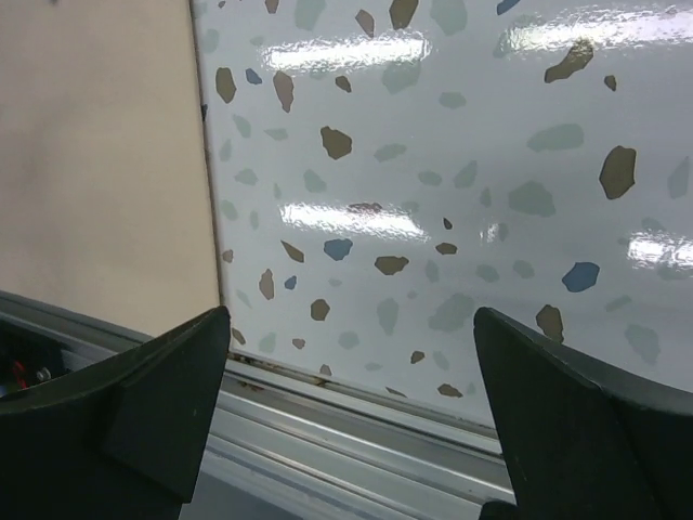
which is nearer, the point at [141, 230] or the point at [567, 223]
The point at [567, 223], I think.
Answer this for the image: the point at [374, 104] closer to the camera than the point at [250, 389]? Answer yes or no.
yes
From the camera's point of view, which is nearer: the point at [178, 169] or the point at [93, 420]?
That would be the point at [93, 420].
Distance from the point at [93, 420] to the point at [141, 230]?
Straight line: 26.1 cm.
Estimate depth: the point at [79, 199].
32.7 cm from the camera.
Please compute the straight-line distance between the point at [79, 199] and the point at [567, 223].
~34.0 cm
